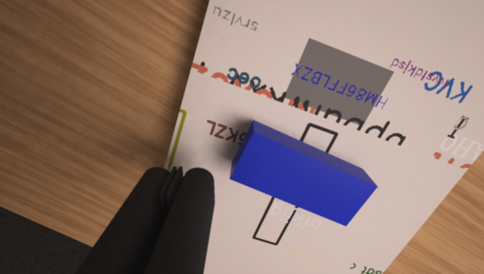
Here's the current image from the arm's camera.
**Question:** To get my fingers lined up with the block, which way and how far do I move sideways? I need it in cm.
**Answer:** 5.0 centimeters right.

**Question:** Is the gripper lined up with the spot at x=323, y=101 to within 4.7 centimeters?
**Answer:** Nope.

**Question:** wrist view, fingers at the book, up or down?
**Answer:** Up.

**Question:** How should I move — left/right, up/down — so the gripper aims at the spot at x=249, y=266? I need it in cm.
**Answer:** 3.0 centimeters right; 6.7 centimeters down.

**Question:** Would you say the book is left or right of the gripper?
**Answer:** Right.

**Question:** how far left or right do the fingers have to go to be in line with the spot at x=449, y=244
I need it in cm.
**Answer:** 15.0 centimeters right.

**Question:** What's the approach distance from the fingertips to the book? I need it in cm.
**Answer:** 1.9 centimeters.

**Question:** From what the wrist cam shows, up or down to be dead-on the spot at x=449, y=244?
**Answer:** Down.

